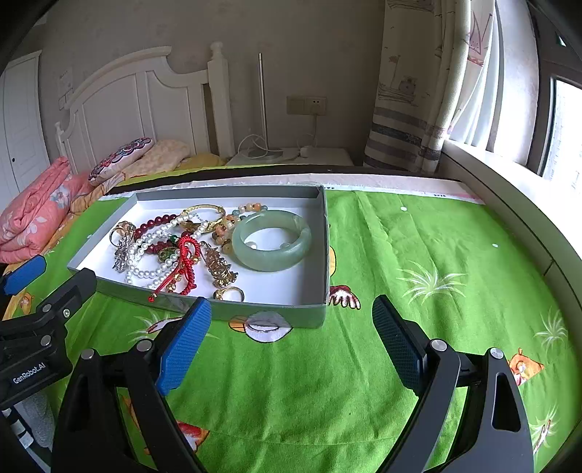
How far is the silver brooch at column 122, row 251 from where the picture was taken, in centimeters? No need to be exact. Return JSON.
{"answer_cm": 21}

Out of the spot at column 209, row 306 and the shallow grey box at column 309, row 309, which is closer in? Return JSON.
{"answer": "spot at column 209, row 306"}

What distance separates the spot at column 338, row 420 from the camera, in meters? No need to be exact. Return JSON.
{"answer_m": 0.10}

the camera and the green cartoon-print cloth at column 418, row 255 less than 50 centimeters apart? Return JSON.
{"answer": true}

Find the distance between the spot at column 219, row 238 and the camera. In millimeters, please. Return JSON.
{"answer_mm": 227}

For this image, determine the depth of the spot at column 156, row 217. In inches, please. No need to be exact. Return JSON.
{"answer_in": 10}

